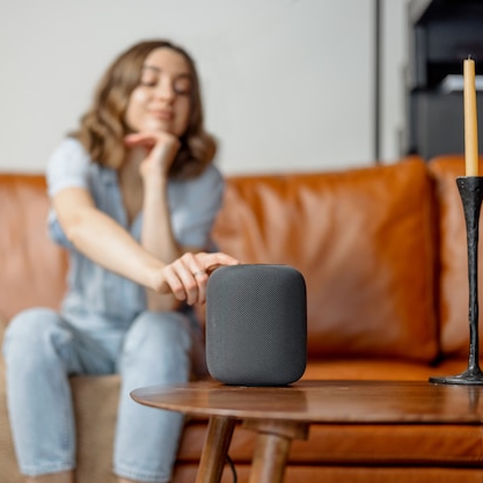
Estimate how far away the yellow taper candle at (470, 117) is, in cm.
100.9
